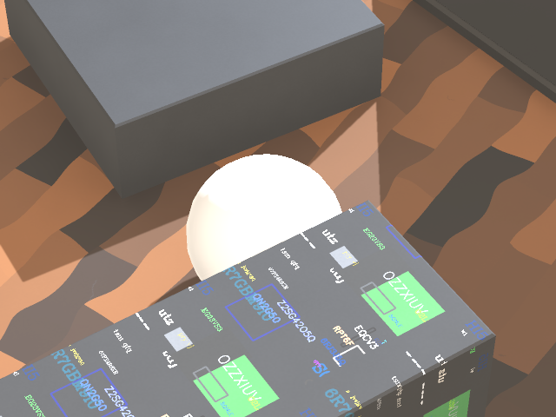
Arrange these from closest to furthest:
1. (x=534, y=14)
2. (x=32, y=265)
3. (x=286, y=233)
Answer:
(x=286, y=233)
(x=32, y=265)
(x=534, y=14)

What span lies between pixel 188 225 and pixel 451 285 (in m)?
0.102

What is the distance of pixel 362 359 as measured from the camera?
1.583 ft

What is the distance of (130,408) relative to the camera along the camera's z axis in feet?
1.546

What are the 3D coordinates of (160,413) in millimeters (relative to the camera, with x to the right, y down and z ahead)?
(-33, 57, 470)

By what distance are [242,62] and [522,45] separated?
127 mm

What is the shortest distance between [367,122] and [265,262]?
0.190 m

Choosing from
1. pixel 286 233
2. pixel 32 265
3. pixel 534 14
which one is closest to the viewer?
pixel 286 233

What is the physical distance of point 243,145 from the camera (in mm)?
672

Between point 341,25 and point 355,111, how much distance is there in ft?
0.135

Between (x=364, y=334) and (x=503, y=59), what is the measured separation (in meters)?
0.246

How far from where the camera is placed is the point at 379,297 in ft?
1.634

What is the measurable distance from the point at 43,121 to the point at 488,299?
0.197m

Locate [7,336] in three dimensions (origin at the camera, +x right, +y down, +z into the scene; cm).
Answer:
(-9.7, 4.6, 61.1)

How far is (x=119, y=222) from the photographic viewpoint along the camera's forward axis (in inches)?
25.54

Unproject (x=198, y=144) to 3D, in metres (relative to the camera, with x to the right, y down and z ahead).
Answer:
(-0.031, -0.025, 0.658)

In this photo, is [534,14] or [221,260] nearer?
[221,260]

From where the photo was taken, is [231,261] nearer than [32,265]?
Yes

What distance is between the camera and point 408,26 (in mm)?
725

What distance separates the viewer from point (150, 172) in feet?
2.147

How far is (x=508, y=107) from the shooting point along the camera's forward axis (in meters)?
0.691

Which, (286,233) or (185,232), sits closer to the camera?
(286,233)

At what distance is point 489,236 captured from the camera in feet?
2.109
